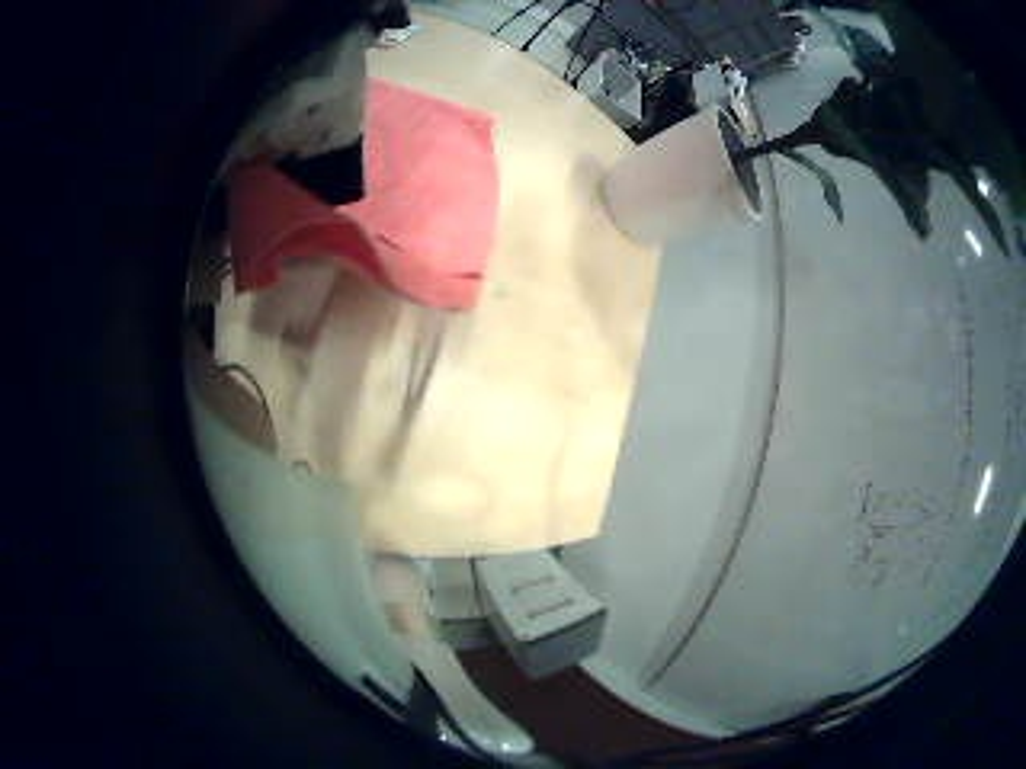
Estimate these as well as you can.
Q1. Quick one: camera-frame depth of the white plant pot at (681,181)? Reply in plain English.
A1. Measured from the camera, the white plant pot at (681,181) is 27.1cm away.

